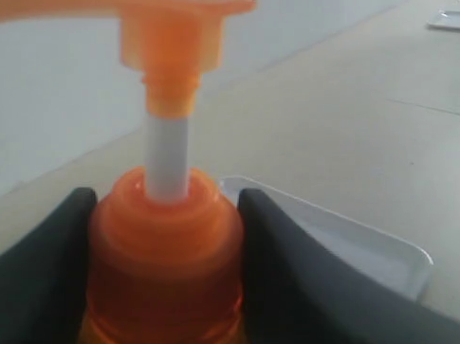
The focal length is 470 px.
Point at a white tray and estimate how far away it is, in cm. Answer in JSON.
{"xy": [391, 260], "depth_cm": 47.1}
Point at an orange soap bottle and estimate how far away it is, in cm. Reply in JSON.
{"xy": [165, 290], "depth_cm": 9.9}
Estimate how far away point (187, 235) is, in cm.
10.2
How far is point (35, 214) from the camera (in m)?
0.606
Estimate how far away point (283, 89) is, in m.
0.908
